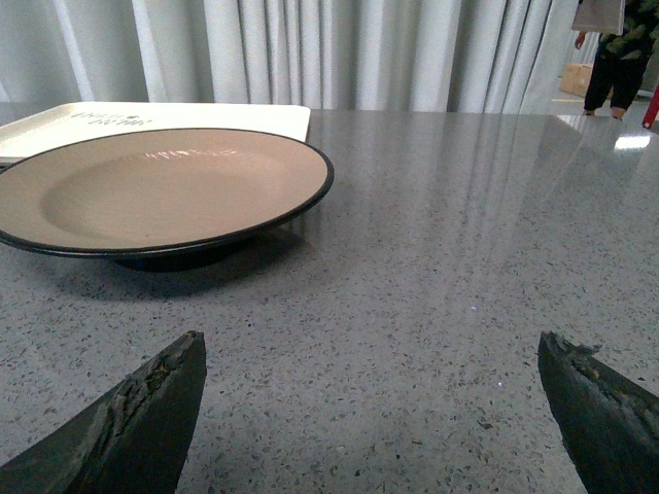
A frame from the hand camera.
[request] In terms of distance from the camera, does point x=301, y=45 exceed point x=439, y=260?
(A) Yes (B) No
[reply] (A)
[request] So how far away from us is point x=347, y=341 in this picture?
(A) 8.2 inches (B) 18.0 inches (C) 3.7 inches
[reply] (A)
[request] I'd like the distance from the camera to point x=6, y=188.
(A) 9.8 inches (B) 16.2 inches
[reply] (A)
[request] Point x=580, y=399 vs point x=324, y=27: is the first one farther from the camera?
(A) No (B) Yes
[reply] (A)
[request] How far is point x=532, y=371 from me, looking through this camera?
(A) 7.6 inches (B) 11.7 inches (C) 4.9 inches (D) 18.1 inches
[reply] (A)
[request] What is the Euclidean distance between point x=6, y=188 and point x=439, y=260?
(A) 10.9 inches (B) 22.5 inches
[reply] (A)
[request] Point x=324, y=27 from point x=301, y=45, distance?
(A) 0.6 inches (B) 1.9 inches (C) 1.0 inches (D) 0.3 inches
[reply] (B)
